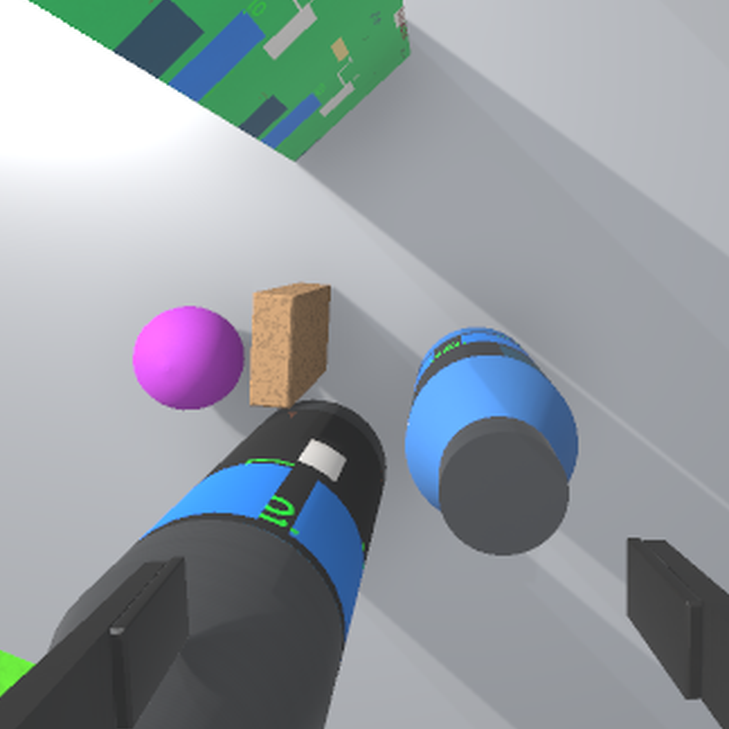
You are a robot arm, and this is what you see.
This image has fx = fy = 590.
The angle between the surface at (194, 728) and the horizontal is 66 degrees.
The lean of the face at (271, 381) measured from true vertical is 90 degrees.
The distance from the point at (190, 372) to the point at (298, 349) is 4.6 centimeters.
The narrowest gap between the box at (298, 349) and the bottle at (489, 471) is 3.8 centimeters.
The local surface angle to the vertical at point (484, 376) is 28 degrees.
